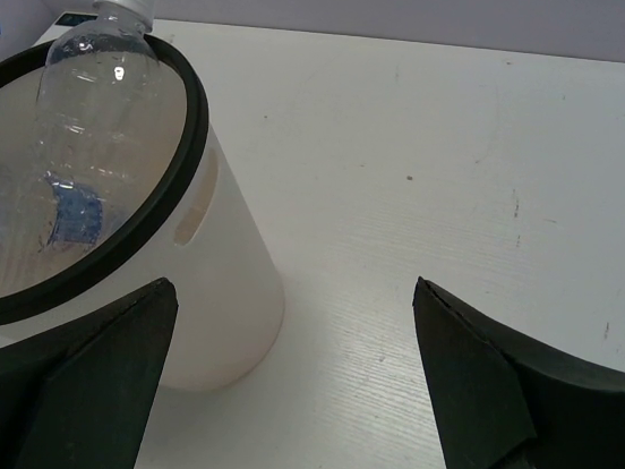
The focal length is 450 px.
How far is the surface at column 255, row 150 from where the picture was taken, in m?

0.544 metres.

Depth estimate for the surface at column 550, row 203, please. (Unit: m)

0.432 metres or so.

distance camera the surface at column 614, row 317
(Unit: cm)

Around 36.7 centimetres.

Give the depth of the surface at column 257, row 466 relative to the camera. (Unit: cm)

About 36.2 centimetres.

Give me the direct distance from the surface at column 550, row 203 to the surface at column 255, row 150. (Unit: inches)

13.0 inches or so.

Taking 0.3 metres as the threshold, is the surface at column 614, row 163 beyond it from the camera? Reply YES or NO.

YES

